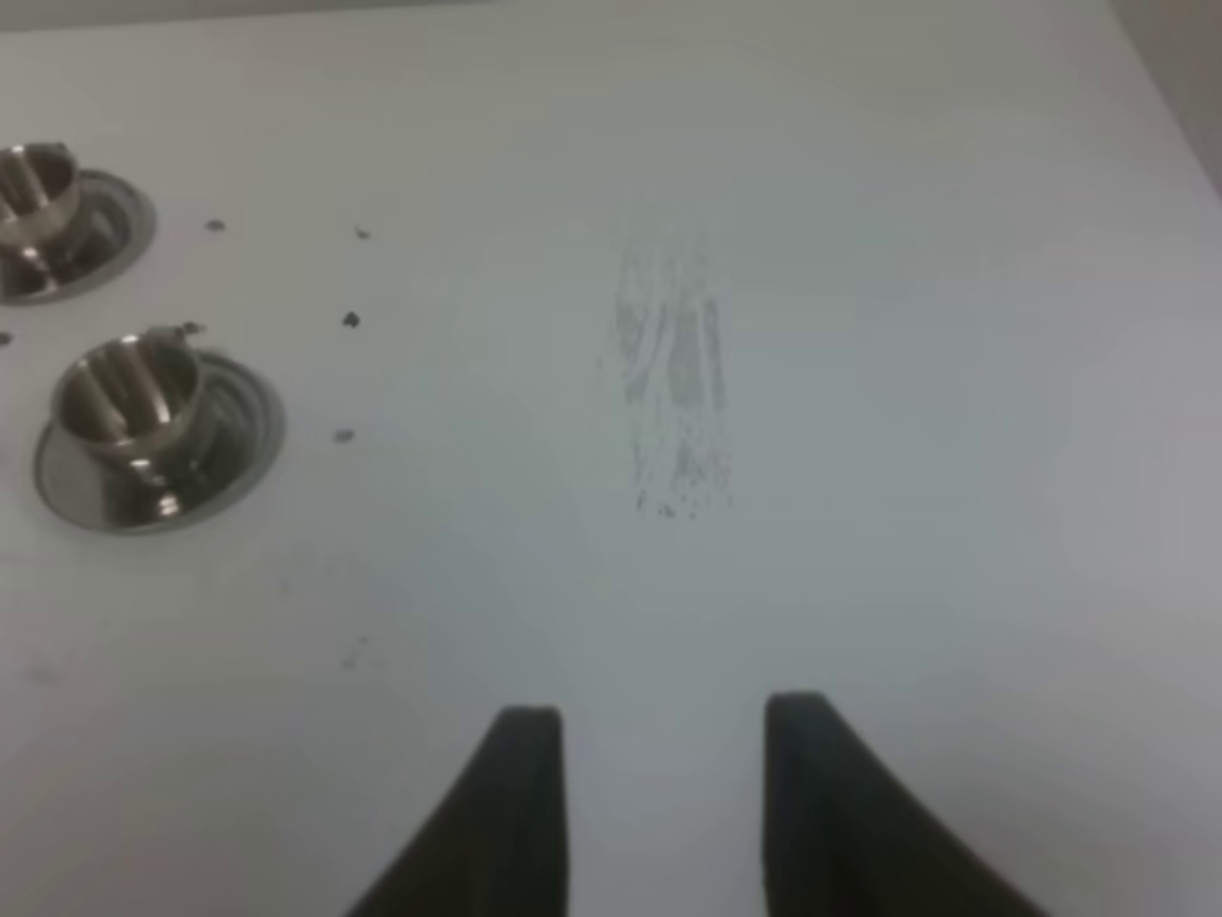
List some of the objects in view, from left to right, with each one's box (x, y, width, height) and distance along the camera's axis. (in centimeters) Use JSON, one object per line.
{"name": "metal saucer", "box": [0, 170, 157, 136], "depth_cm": 57.3}
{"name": "metal saucer", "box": [34, 353, 250, 180], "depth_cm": 46.2}
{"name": "metal cup", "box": [52, 329, 166, 158], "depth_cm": 46.4}

